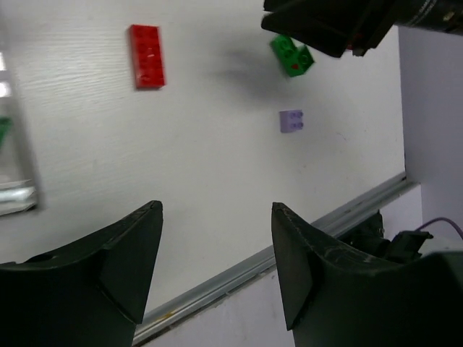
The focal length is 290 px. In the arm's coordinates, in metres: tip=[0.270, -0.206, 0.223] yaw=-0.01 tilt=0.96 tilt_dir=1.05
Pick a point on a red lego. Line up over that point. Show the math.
Red lego: pixel (145, 40)
Going straight down, the gripper lands at: (116, 178)
Gap right in the picture: about 0.029 m
Gap up in the picture: about 0.152 m
Picture right, in the arm's axes = (cos(yaw), sin(yaw)) = (cos(-0.01), sin(-0.01)) = (1.000, -0.010)
Picture up, in the arm's axes = (-sin(yaw), cos(yaw)) = (0.010, 1.000)
Move = gap right * picture right + gap up * picture up = 0.029 * (1.000, -0.010) + 0.152 * (0.010, 1.000) = (0.031, 0.152) m
Goal = tip + move = (0.270, -0.206) + (0.031, 0.152) = (0.301, -0.054) m
Length of the move = sqrt(0.031^2 + 0.152^2) = 0.155 m
Lined up before moving (within 0.02 m)? 0.155 >= 0.02, so no
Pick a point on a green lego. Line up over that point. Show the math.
Green lego: pixel (296, 61)
Going straight down, the gripper lands at: (116, 178)
Gap right in the picture: about 0.246 m
Gap up in the picture: about 0.162 m
Picture right, in the arm's axes = (cos(yaw), sin(yaw)) = (cos(-0.01), sin(-0.01)) = (1.000, -0.010)
Picture up, in the arm's axes = (-sin(yaw), cos(yaw)) = (0.010, 1.000)
Move = gap right * picture right + gap up * picture up = 0.246 * (1.000, -0.010) + 0.162 * (0.010, 1.000) = (0.248, 0.160) m
Goal = tip + move = (0.270, -0.206) + (0.248, 0.160) = (0.518, -0.046) m
Length of the move = sqrt(0.248^2 + 0.160^2) = 0.295 m
Lined up before moving (within 0.02 m)? 0.295 >= 0.02, so no
